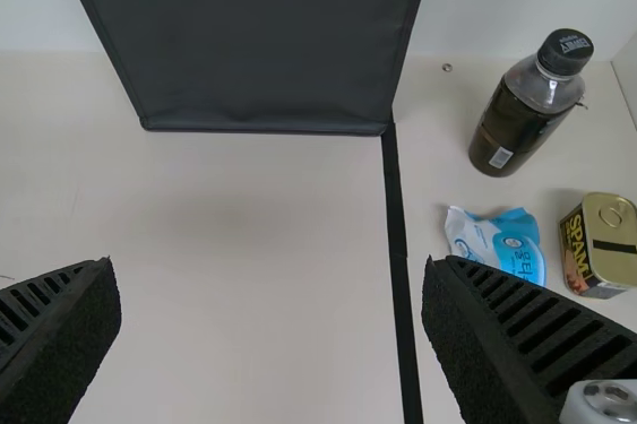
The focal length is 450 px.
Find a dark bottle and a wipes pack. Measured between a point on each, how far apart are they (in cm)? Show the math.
Dark bottle: at (523, 111), depth ≈ 41.6 cm
Wipes pack: at (500, 243), depth ≈ 41.1 cm
Offset across the image ≈ 12.7 cm
Depth offset = 41.6 − 41.1 = 0.5 cm
Straight-line distance = √(offset across the image² + depth offset²) = √(12.7² + 0.5²) = 12.7 cm
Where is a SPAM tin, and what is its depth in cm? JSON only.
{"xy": [604, 245], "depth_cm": 42.8}
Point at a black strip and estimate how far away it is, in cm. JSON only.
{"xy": [401, 277], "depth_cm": 46.1}
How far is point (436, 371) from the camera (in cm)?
42.1
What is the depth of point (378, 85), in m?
0.470
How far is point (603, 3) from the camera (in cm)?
51.9
